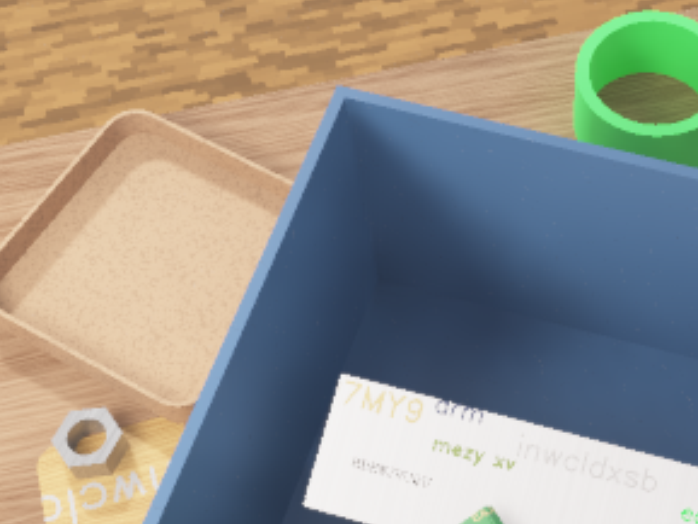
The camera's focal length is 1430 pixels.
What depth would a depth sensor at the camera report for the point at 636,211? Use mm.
666mm.

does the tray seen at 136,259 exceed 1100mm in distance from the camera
No.

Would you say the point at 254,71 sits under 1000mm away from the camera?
No.

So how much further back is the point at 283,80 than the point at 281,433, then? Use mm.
1364mm.

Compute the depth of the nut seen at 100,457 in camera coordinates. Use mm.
760mm.

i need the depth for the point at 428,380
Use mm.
778mm.

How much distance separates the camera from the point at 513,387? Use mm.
770mm.

